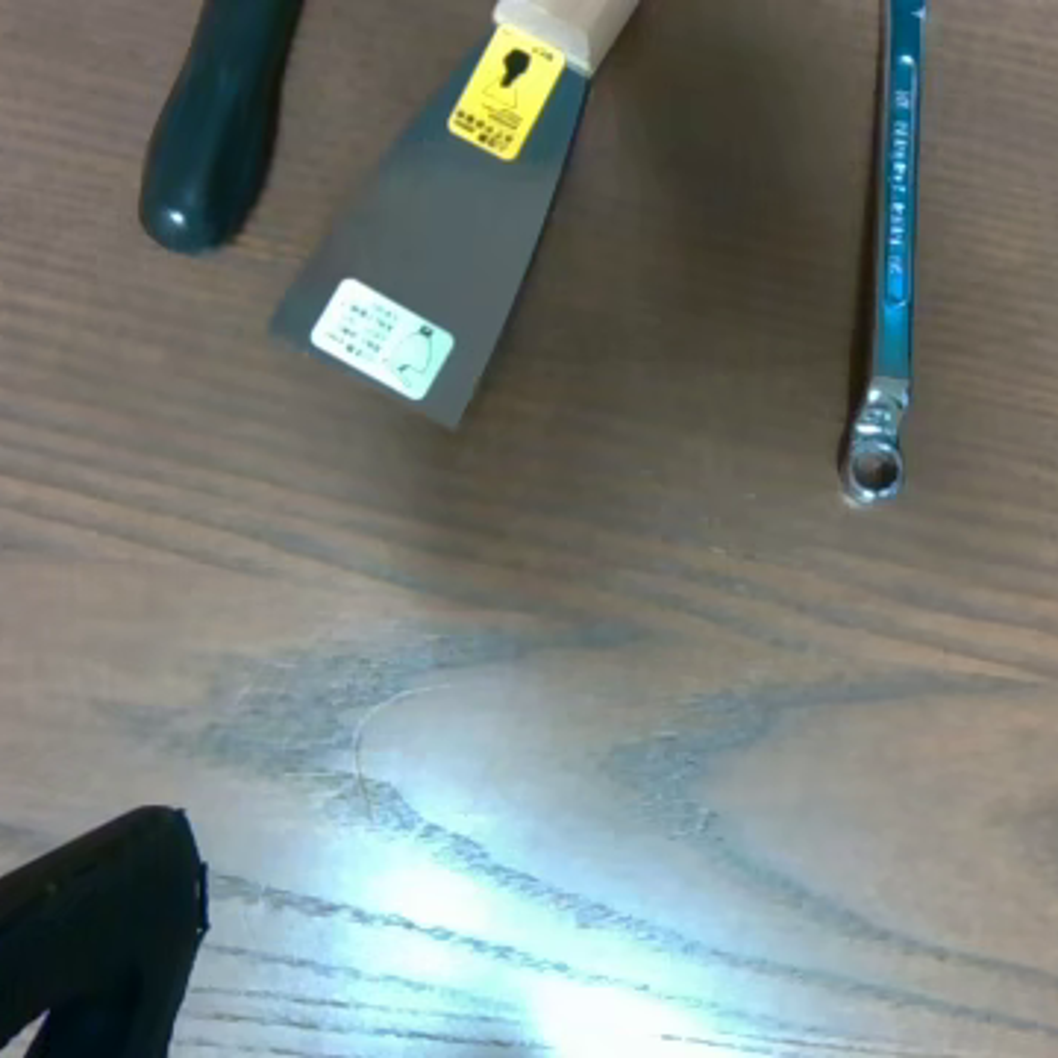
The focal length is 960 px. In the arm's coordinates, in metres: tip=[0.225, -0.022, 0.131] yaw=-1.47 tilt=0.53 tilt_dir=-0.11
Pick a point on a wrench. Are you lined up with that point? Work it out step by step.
Wrench: at (874, 445)
Where the gripper would land: (594, 698)
Offset right in the image ~ 0.068 m
Offset up in the image ~ 0.064 m
Image right, in the arm's axes = (cos(yaw), sin(yaw)) = (cos(-1.47), sin(-1.47)) = (0.101, -0.995)
Image up, in the arm's axes = (-sin(yaw), cos(yaw)) = (0.995, 0.101)
Move = offset right * image right + offset up * image up = 0.068 * (0.101, -0.995) + 0.064 * (0.995, 0.101) = (0.071, -0.061) m
Goal = tip + move = (0.225, -0.022) + (0.071, -0.061) = (0.296, -0.083) m
Length of the move = sqrt(0.071**2 + (-0.061)**2) = 0.094 m
Lined up (within 0.02 m)? 0.094 >= 0.02, so no
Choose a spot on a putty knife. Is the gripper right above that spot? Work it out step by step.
Putty knife: at (404, 295)
Where the gripper would land: (594, 698)
Offset right in the image ~ -0.048 m
Offset up in the image ~ 0.096 m
Image right, in the arm's axes = (cos(yaw), sin(yaw)) = (cos(-1.47), sin(-1.47)) = (0.101, -0.995)
Image up, in the arm's axes = (-sin(yaw), cos(yaw)) = (0.995, 0.101)
Move = offset right * image right + offset up * image up = -0.048 * (0.101, -0.995) + 0.096 * (0.995, 0.101) = (0.091, 0.057) m
Goal = tip + move = (0.225, -0.022) + (0.091, 0.057) = (0.316, 0.035) m
Length of the move = sqrt(0.091**2 + 0.057**2) = 0.107 m
Lined up (within 0.02 m)? 0.107 >= 0.02, so no
